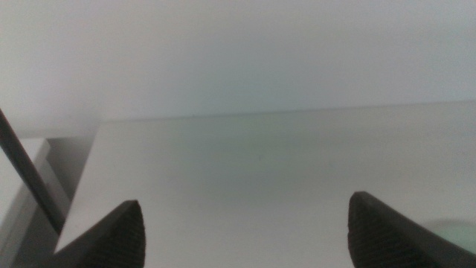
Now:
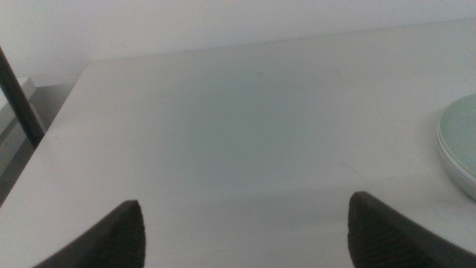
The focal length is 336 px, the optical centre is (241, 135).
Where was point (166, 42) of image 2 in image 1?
[176, 107]
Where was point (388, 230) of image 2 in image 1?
on the gripper
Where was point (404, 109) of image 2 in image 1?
hidden
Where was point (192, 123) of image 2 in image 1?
[202, 218]
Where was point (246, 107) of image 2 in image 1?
[250, 201]
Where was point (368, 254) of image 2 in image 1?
on the gripper
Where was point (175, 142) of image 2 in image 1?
[188, 243]
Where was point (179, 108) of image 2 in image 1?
[190, 195]
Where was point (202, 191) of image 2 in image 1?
out of view
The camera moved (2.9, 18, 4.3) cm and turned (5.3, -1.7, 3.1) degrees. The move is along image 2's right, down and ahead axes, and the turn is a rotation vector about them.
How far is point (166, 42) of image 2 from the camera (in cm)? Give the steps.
Same point in image 1: (176, 107)
Lens distortion: small
With the camera's turn undone = (176, 107) rotated by (-5.3, 1.7, -3.1) degrees = (186, 141)
Disparity in y = 141 - 42 = 99 px
Pixels from centre = 141 - 135 = 6 px
Depth = (focal length * move down - pixels from centre * move ahead) / disparity = (336 * 18 - 6 * 4.3) / 99 = (6048 - 25.8) / 99 = 6022.2 / 99 = 60.8 cm
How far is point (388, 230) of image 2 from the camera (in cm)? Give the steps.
Same point in image 1: it moves with the camera, so can't triangulate
Depth by eye ≈ 9.1 cm
